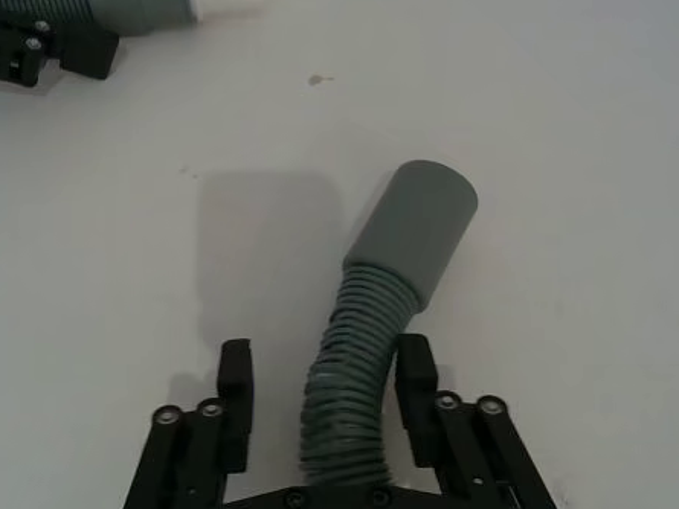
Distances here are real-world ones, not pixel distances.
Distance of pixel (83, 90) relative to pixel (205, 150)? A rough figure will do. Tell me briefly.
Roughly 0.05 m in a straight line.

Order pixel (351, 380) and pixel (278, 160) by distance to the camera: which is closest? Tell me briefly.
Pixel (351, 380), by the look of it.

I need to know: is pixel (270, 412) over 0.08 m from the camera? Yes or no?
yes

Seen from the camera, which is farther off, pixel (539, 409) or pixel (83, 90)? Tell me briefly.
Probably pixel (83, 90).

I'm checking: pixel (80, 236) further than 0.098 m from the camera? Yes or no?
yes

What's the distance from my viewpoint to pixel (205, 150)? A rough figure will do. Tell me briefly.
Estimated at 0.21 m.

